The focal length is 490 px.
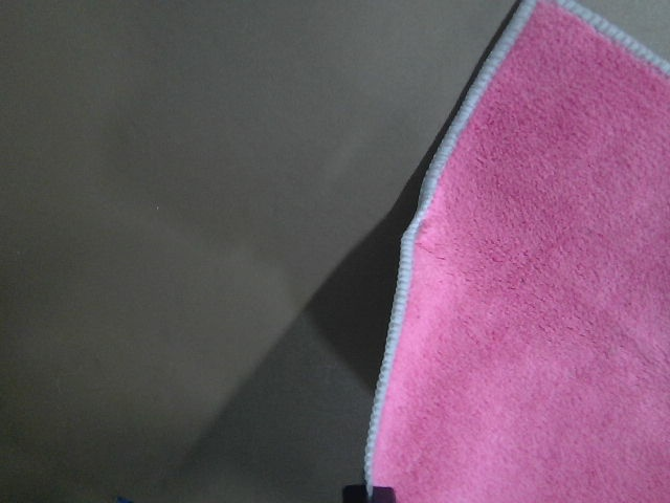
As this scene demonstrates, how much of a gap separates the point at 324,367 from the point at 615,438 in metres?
0.149

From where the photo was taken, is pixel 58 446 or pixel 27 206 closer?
pixel 27 206

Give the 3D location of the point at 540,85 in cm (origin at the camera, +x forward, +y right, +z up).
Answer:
(21.2, 9.0, 7.4)

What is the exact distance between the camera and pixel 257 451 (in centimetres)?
24.7

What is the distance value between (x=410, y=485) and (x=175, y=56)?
225mm

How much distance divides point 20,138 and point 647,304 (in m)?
0.298

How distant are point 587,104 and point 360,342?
14.8 centimetres

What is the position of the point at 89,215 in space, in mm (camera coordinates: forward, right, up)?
(222, -112, 18)

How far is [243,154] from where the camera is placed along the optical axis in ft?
0.714

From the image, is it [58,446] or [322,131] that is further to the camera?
[58,446]

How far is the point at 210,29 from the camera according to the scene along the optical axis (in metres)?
0.207

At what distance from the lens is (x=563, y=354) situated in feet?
0.768

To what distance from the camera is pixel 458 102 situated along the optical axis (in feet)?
0.705

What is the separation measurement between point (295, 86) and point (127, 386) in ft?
0.537

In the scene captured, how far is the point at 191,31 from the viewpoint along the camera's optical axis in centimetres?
20.7

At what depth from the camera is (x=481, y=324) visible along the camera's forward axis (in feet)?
0.757

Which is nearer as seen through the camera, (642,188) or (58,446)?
(642,188)

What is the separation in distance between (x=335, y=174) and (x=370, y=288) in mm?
56

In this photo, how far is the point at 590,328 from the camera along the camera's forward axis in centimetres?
23.3

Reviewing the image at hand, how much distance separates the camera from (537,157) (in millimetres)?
217

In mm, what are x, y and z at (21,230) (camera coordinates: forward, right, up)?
(222, -144, 11)
